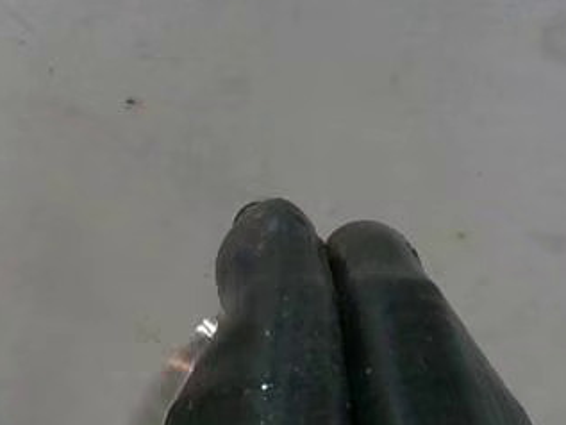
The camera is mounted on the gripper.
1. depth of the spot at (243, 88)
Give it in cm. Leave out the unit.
66.6
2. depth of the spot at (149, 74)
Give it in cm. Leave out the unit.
70.5
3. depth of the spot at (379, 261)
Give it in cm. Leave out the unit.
8.2
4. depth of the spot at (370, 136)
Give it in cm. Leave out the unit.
63.3
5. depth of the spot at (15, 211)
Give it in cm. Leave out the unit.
81.2
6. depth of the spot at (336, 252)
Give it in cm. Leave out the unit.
8.9
